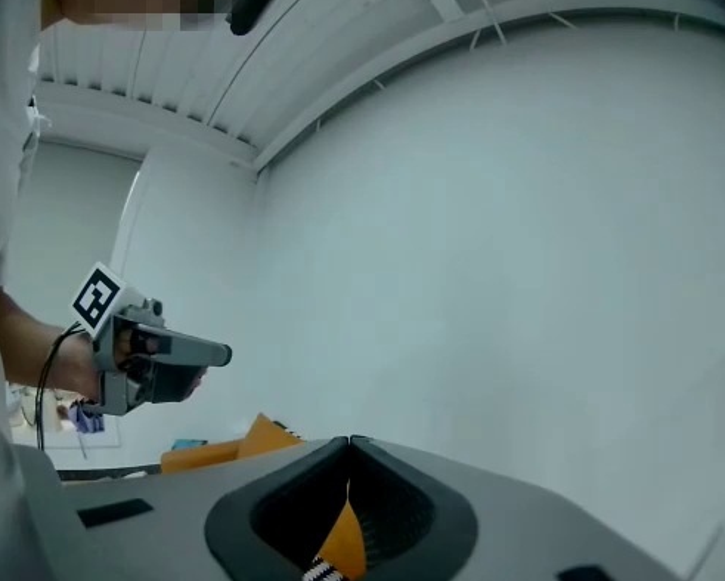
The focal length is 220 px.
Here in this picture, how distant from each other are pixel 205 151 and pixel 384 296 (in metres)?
2.175

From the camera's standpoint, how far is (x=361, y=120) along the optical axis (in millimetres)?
1284

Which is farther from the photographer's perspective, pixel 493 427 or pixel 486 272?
pixel 486 272

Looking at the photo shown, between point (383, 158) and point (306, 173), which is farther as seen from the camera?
point (306, 173)

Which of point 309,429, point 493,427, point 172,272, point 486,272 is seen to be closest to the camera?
point 493,427

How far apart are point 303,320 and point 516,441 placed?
3.559 feet

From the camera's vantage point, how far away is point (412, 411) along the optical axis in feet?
2.313

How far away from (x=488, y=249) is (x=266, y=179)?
2077 millimetres

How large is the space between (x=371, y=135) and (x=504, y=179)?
0.824 meters

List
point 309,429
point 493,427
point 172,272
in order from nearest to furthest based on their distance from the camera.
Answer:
point 493,427 → point 309,429 → point 172,272

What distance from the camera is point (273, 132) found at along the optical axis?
1.807m

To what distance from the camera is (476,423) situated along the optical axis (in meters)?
0.569

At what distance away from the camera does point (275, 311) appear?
1403 millimetres

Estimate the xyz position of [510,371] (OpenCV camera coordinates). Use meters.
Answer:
(0.435, 0.223, 0.558)

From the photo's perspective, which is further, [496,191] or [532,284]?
[496,191]

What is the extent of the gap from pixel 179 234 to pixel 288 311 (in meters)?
1.166

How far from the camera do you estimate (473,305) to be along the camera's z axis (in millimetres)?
676

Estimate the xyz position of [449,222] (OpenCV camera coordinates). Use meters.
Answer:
(0.317, -0.253, 0.792)

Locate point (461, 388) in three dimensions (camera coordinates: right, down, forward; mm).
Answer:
(317, 299, 630)

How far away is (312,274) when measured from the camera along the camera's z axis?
122.5cm

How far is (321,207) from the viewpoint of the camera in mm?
1316

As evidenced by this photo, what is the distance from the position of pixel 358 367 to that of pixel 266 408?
2.810ft

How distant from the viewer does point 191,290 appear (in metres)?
1.468
